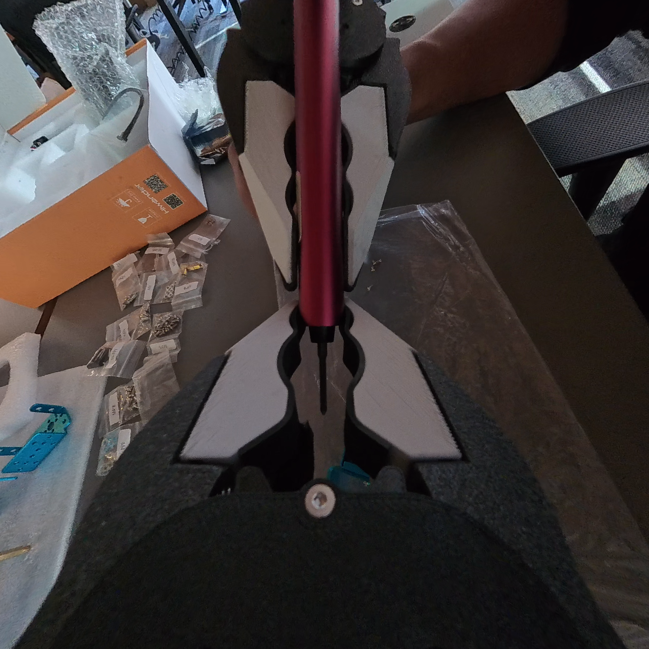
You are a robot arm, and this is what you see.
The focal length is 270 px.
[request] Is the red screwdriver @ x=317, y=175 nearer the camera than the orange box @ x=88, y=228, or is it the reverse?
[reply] red screwdriver
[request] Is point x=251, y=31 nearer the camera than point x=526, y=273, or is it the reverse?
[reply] point x=251, y=31
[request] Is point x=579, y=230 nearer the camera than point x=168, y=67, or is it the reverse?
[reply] point x=579, y=230
